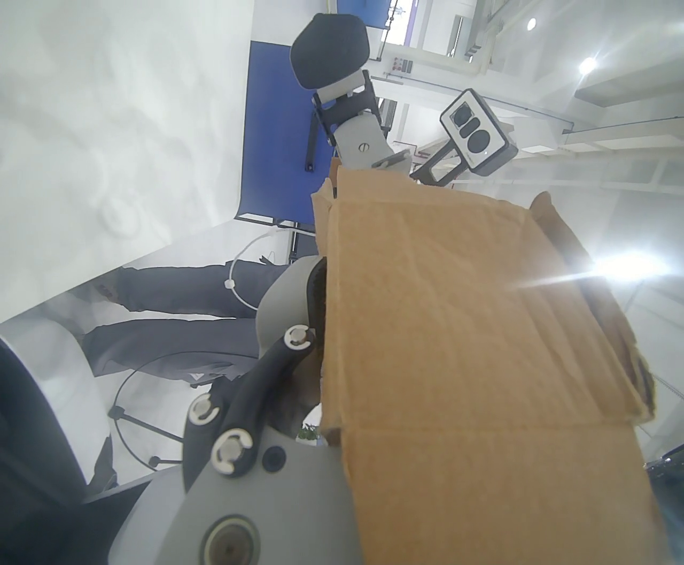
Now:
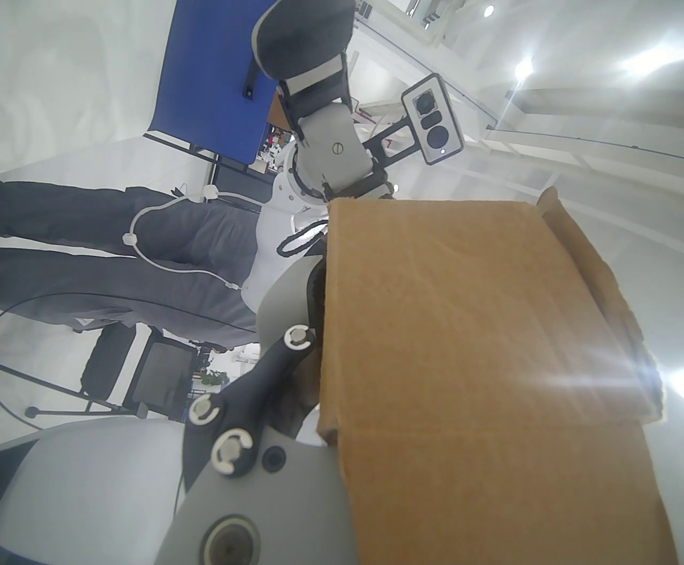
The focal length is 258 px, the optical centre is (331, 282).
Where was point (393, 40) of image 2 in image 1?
[439, 82]
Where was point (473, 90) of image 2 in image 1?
[535, 100]
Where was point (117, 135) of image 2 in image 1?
[213, 221]
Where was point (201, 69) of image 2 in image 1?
[271, 157]
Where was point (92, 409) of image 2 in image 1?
hidden
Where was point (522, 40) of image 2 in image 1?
[575, 39]
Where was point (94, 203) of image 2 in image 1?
[203, 277]
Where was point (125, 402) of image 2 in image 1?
hidden
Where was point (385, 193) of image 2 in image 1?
hidden
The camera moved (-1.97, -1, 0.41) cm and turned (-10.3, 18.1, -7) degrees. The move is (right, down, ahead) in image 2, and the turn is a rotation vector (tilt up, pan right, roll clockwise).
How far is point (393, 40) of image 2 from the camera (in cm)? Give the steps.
Match in image 1: (439, 82)
Lens distortion: too large to triangulate
Estimated depth ≈ 421.7 cm
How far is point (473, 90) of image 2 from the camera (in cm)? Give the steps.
Match in image 1: (535, 100)
Lens distortion: too large to triangulate
Estimated depth ≈ 447.9 cm
